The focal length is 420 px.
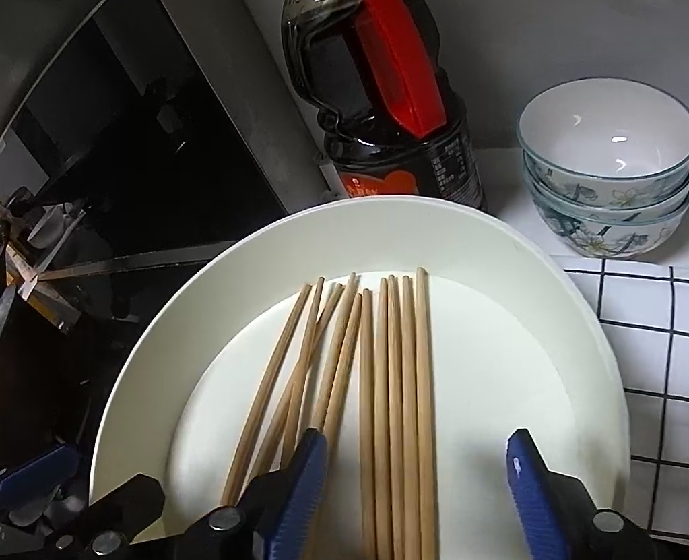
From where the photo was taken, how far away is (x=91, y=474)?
0.204 m

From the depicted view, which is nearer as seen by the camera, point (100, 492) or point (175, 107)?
point (100, 492)

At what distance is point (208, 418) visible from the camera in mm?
267

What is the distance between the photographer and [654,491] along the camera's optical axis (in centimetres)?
14.5

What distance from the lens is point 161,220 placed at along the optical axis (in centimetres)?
45.5

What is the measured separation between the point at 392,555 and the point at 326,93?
25.7 centimetres

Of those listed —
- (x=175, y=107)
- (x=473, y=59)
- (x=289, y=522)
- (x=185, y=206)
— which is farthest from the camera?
(x=185, y=206)

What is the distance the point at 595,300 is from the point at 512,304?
0.058m

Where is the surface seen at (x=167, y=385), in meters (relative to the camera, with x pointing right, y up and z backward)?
(-0.131, -0.070, -0.275)

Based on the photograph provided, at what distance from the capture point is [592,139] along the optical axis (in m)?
0.226

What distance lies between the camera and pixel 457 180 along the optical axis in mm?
268

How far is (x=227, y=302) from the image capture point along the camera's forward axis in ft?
0.970

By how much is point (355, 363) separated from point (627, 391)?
0.162 meters

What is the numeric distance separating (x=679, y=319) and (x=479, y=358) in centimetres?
12.7

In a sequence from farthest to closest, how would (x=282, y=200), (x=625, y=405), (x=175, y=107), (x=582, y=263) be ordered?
(x=282, y=200) → (x=175, y=107) → (x=582, y=263) → (x=625, y=405)

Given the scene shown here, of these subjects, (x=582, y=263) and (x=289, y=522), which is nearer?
(x=289, y=522)

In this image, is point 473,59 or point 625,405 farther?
point 473,59

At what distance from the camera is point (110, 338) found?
0.429 metres

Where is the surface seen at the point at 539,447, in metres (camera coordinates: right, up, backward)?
(0.092, -0.078, -0.170)

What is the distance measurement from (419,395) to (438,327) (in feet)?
0.151

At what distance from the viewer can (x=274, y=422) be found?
0.776 feet

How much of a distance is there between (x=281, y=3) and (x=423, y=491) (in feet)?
1.208

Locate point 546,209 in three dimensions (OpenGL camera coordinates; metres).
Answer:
(0.122, 0.047, -0.234)
